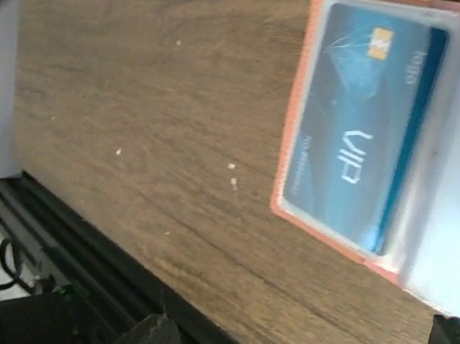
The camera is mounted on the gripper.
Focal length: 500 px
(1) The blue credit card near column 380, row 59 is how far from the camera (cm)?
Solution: About 18.3 cm
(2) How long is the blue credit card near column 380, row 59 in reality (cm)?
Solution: About 8.5 cm
